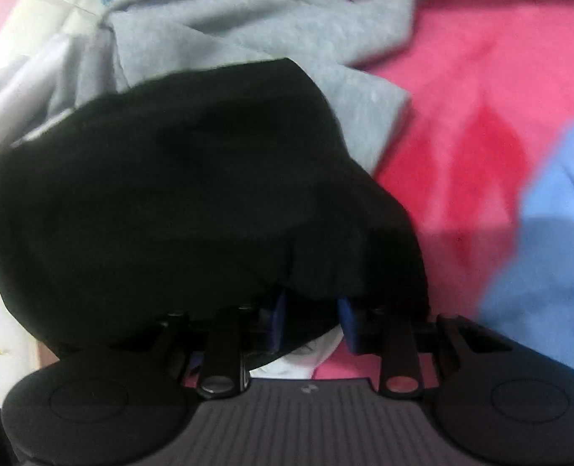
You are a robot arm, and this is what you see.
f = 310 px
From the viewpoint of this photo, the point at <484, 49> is 0.128 meters away.
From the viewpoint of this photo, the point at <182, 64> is 0.171 meters away.
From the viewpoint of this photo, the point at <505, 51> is 0.119 meters away.
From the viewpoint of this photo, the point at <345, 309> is 0.107 meters away.
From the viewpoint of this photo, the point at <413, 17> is 0.160 meters away.
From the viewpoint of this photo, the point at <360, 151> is 0.168 meters away.
